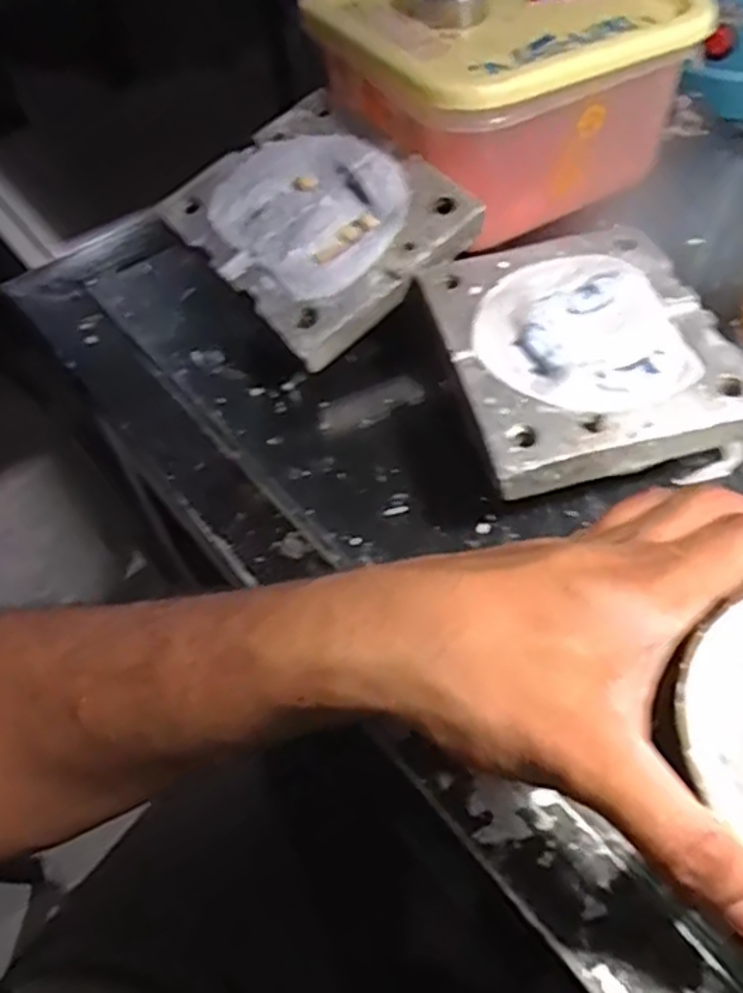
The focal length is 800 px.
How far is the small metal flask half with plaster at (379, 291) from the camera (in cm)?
39.5
